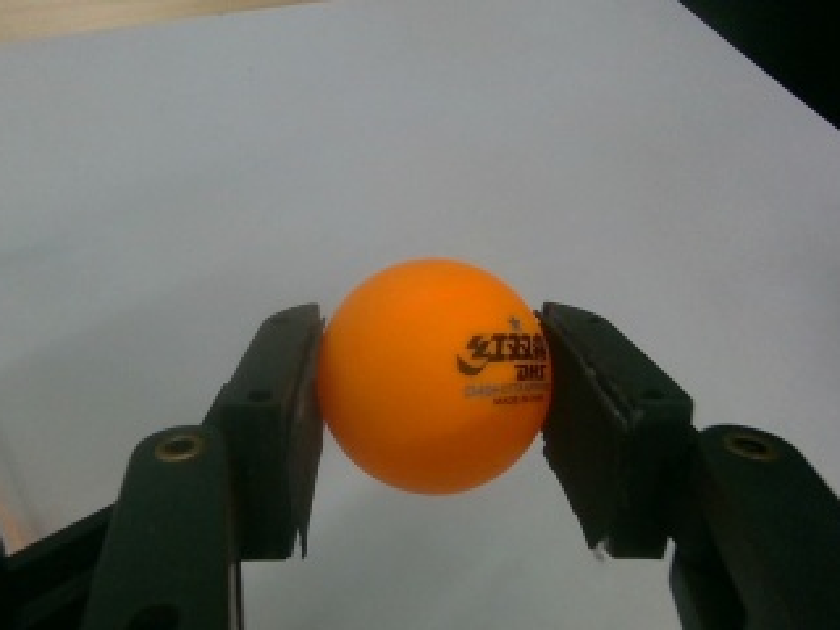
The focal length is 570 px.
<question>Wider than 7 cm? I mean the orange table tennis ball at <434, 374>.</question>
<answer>no</answer>
